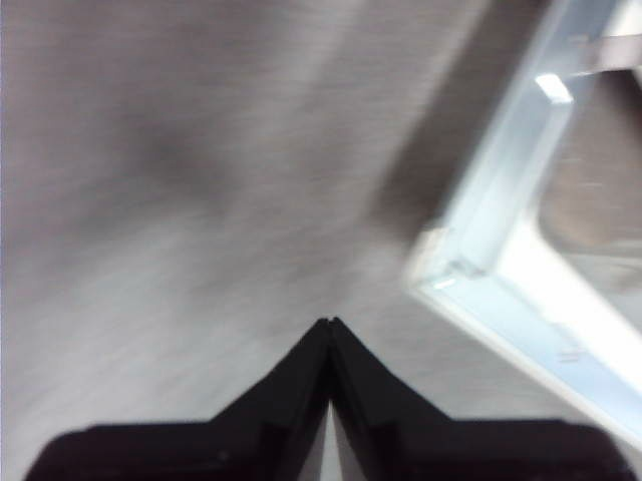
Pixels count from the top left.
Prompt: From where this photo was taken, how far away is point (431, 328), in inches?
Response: 8.5

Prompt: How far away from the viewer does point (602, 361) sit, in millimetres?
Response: 203

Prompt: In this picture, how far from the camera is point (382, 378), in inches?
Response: 3.7

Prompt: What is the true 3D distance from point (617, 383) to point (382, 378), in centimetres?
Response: 17.7

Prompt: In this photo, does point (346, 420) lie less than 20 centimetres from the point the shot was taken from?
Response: yep

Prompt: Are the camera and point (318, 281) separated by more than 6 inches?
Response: yep

